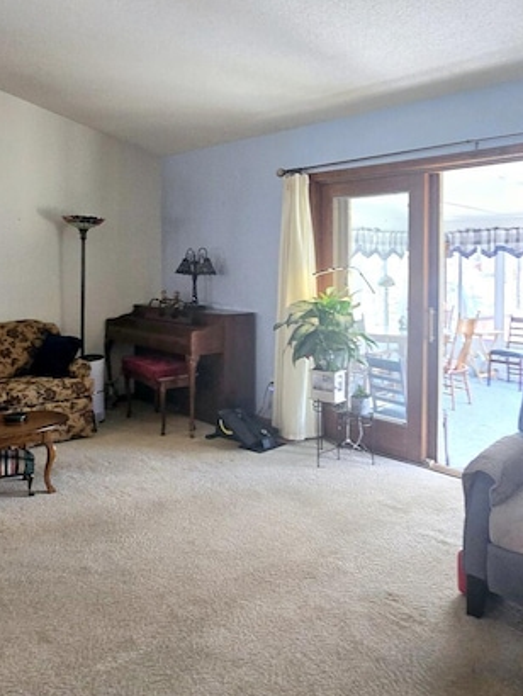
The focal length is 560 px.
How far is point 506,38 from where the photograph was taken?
256 cm

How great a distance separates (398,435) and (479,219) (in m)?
4.17

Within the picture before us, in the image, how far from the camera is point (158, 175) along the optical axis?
5894mm

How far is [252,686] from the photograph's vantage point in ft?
6.51

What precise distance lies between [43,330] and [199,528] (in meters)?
2.79

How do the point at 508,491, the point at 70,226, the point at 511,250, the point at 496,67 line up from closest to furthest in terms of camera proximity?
the point at 508,491
the point at 496,67
the point at 70,226
the point at 511,250

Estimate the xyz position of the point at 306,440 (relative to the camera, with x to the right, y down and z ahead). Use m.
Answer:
(0.37, 0.69, 4.64)

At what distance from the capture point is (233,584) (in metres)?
2.57

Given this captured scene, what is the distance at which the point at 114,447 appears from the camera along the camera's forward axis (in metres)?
4.48

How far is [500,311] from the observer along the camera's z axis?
7.11 metres

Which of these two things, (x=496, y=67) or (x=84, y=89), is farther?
(x=84, y=89)

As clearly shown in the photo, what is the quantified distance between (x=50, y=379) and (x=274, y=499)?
2.23 meters

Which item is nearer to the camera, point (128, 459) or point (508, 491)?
point (508, 491)

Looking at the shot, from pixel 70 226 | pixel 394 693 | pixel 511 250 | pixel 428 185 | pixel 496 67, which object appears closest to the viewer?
pixel 394 693

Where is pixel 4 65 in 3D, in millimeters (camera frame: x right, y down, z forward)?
(-1944, -2166, 4085)

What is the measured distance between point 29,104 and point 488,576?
5.03 metres

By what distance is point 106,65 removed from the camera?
12.1 feet

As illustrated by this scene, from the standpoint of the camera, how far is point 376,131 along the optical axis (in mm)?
3811

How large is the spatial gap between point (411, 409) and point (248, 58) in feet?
8.48

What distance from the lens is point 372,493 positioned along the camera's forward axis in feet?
11.6

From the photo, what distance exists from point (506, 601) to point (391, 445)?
1765mm

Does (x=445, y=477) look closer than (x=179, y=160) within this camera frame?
Yes

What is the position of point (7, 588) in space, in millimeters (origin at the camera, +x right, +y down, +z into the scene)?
(-1065, 982, 2577)
